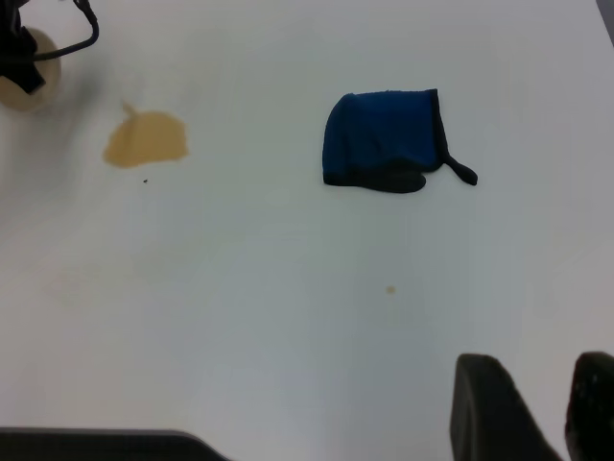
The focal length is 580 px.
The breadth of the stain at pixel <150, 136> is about 8.3 cm.
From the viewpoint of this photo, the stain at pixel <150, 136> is 61.6 cm away.
